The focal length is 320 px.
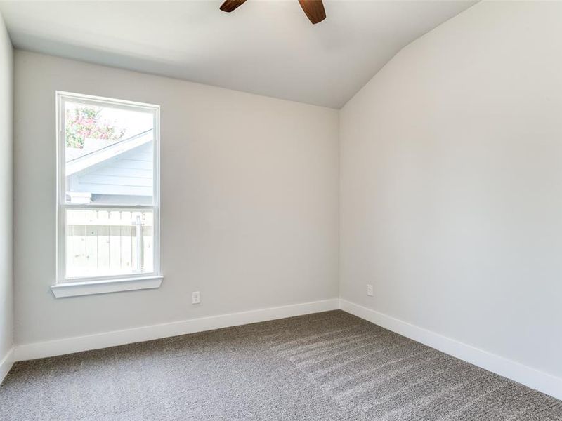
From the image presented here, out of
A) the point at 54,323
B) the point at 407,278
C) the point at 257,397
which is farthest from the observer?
the point at 407,278

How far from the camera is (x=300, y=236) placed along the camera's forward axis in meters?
3.75

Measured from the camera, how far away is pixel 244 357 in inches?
103

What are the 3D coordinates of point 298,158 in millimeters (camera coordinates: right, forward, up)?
(199, 3729, 604)

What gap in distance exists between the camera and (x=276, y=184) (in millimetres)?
3595

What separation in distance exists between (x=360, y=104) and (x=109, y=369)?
3.49 m

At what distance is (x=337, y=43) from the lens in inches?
115

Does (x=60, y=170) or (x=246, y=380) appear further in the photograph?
(x=60, y=170)

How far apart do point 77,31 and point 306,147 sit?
2381 millimetres

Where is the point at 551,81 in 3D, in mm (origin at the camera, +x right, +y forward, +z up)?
(1774, 2116, 852)

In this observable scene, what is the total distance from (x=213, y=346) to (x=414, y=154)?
100 inches

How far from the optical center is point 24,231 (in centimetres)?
251

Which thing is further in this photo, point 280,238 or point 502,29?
point 280,238

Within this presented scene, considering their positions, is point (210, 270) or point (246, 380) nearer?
point (246, 380)

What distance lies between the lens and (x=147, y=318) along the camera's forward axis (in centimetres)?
293

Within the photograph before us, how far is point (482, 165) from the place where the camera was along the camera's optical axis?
250 centimetres

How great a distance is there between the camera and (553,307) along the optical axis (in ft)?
6.91

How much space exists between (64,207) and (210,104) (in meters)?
1.61

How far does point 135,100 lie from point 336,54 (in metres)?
1.93

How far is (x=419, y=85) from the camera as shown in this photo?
2980mm

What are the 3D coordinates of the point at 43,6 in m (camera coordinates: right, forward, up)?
(-1.61, 2.15, 1.39)

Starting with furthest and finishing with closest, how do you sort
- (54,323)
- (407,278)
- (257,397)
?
(407,278) > (54,323) > (257,397)

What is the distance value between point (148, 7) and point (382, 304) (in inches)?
132
